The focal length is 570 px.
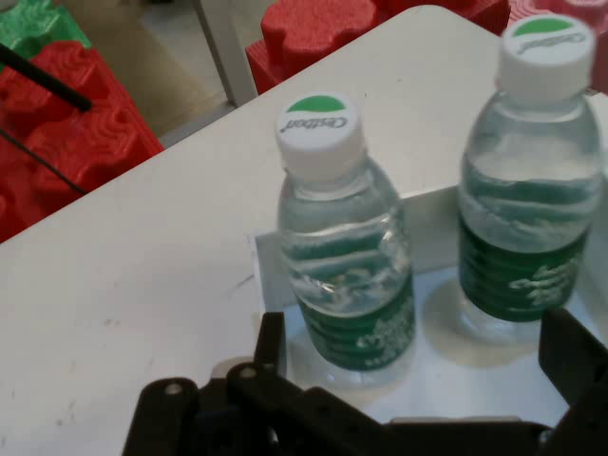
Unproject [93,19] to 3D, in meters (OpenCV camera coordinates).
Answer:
(-0.657, -0.648, 1.805)

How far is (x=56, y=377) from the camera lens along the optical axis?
1.264 feet

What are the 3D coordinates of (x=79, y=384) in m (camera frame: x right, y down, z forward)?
(-0.147, 0.103, 0.379)

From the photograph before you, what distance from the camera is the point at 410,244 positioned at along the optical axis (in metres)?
0.353

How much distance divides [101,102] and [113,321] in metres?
0.344

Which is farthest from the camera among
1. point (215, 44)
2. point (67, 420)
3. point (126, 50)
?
point (126, 50)

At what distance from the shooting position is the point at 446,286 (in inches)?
14.54

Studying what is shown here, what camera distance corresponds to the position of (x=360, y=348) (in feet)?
0.943

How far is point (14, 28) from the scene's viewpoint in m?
0.805

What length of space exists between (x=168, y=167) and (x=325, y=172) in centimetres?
30.6

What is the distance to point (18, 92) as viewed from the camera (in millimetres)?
704

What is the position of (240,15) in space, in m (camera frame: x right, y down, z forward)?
(-0.186, -0.615, 1.678)

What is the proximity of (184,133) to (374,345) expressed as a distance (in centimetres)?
104.2

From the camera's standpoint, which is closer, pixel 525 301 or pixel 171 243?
pixel 525 301

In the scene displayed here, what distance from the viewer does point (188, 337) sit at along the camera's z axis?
1.264ft

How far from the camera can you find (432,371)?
338 millimetres

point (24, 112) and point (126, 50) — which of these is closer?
point (24, 112)

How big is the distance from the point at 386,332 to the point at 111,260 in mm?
246

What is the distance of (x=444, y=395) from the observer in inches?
12.92

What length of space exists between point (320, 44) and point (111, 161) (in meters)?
0.258

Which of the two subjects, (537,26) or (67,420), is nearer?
(537,26)

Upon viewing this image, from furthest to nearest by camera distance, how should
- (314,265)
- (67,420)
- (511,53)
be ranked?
1. (67,420)
2. (314,265)
3. (511,53)

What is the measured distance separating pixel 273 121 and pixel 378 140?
0.098 meters
